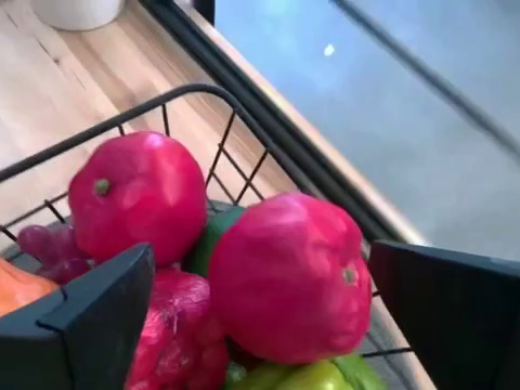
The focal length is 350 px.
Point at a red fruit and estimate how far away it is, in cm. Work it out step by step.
Position in the image: (287, 274)
Opposite edges: (270, 199), (307, 361)
Size in pixels = sqrt((307 - 270)**2 + (361 - 199)**2) = 166 px
True size ~ 6.5 cm
Distance = focal length * true size / size in pixels = 350 * 6.5 / 166 = 13.7 cm
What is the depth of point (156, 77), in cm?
35.0
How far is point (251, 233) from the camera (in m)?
0.134
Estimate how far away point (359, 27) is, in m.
1.683
